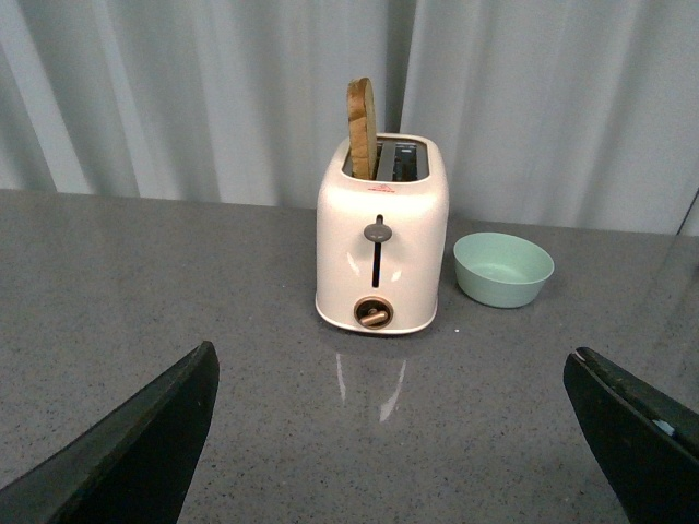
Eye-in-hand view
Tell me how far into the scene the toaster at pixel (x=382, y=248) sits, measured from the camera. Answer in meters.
0.393 m
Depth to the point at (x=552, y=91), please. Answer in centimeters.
60.2 cm
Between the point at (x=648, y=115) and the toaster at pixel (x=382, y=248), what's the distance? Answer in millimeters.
497 mm
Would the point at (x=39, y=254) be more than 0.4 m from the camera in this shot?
yes
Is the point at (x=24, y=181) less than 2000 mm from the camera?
yes
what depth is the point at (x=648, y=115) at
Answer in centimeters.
61.6 cm
